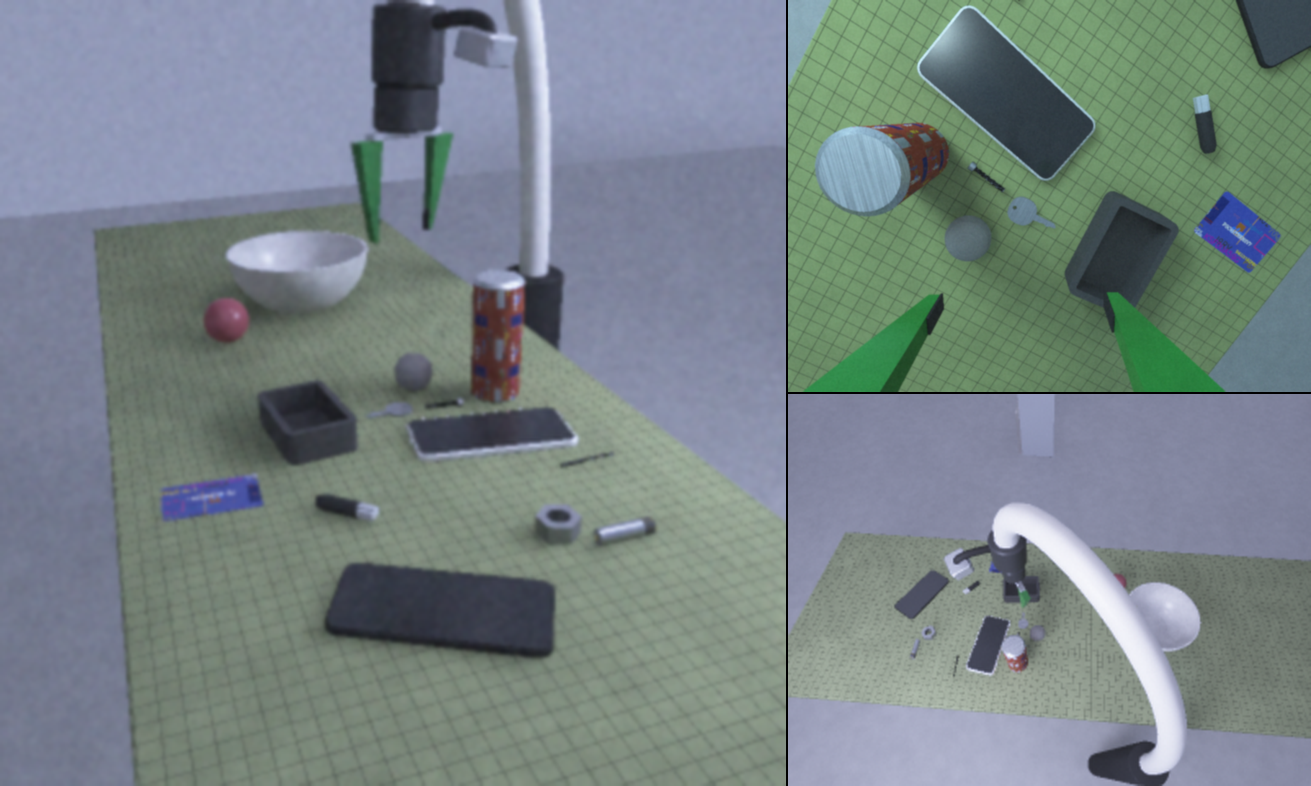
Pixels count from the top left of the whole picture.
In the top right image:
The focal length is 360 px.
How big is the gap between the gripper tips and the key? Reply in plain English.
18.6 centimetres away.
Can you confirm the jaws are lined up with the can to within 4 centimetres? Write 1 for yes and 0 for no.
0
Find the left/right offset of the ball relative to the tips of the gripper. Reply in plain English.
About 5.7 centimetres to the left, I think.
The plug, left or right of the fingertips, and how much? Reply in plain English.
16.3 centimetres to the right, roughly.
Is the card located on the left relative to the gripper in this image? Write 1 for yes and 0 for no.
0
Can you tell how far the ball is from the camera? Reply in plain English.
I'd say 31.4 centimetres.
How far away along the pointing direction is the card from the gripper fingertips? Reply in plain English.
Something like 20.5 centimetres.
